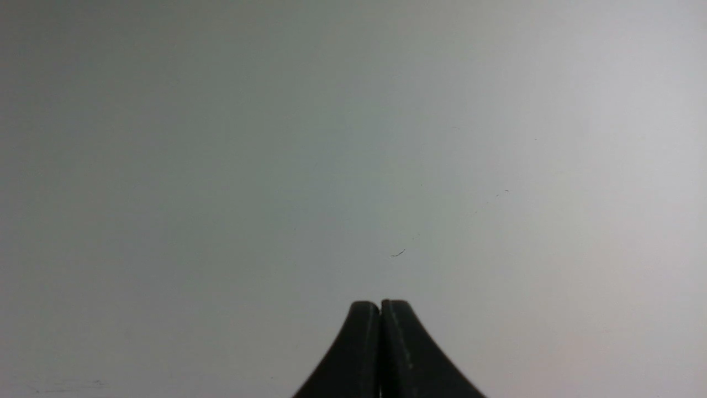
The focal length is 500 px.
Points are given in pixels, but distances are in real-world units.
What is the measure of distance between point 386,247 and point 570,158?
0.222 m

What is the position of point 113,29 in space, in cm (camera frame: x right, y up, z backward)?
(-26.0, 18.6, -52.3)

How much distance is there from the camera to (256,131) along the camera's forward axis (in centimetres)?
52.2

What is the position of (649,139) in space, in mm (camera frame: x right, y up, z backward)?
(312, 75, -550)

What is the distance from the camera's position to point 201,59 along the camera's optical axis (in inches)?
20.72

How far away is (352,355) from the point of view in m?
0.089

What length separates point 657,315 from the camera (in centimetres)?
53.5

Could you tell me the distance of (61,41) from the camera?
1.700 ft

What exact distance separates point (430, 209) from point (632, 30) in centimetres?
30.4

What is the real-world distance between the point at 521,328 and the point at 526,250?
0.265 ft

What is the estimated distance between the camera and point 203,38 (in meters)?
0.528

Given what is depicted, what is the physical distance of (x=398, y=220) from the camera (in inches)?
20.57

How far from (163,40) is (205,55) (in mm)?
46

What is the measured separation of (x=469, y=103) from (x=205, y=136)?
0.281 metres

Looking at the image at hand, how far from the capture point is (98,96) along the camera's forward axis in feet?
1.691

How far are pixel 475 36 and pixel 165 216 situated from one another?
379 mm

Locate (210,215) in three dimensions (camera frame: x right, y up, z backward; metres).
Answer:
(-0.156, -0.008, -0.510)

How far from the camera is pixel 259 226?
20.15 inches
